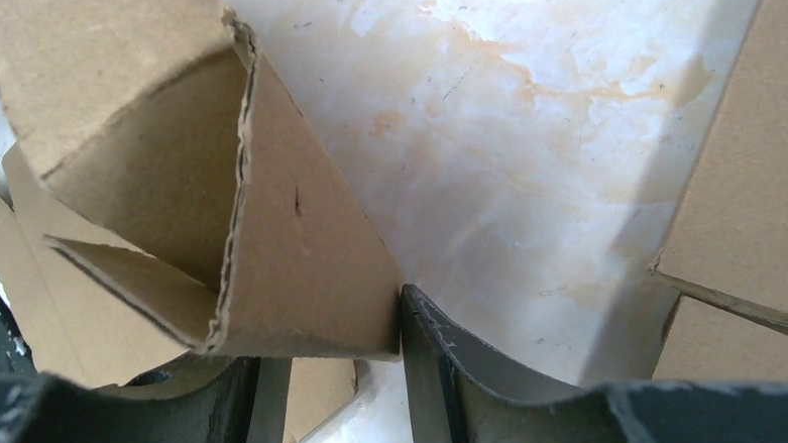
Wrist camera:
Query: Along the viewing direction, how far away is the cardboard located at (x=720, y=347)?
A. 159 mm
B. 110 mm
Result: B
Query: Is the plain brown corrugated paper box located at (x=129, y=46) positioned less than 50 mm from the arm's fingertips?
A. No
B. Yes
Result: A
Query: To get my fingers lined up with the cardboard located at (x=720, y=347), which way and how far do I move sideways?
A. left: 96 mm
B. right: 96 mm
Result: B
